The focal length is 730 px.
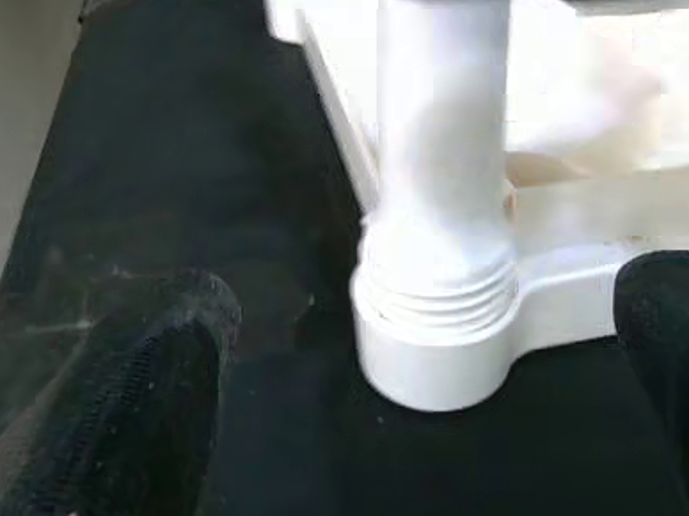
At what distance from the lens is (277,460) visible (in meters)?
0.232

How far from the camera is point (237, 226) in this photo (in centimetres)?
33.2

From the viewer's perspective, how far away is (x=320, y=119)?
0.414 m

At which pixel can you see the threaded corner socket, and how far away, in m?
(432, 332), 0.228 m

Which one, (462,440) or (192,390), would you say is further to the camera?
(462,440)

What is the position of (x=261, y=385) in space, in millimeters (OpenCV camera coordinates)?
(-28, 44, 255)

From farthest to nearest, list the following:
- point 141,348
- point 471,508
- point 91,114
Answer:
point 91,114, point 471,508, point 141,348

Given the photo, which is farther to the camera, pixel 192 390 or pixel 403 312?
pixel 403 312

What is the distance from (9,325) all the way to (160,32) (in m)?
0.303

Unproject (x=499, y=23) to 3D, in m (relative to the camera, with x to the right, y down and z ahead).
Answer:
(0.041, -0.062, 0.188)

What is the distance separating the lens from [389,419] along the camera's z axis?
0.789 ft

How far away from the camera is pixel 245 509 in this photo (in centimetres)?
22.0

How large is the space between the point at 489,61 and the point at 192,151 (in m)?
0.230

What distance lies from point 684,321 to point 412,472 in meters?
0.157

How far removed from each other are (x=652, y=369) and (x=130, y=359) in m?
0.060

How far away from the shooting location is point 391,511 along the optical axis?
21.6 centimetres

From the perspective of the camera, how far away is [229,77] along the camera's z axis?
460mm

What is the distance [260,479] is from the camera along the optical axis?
227 mm
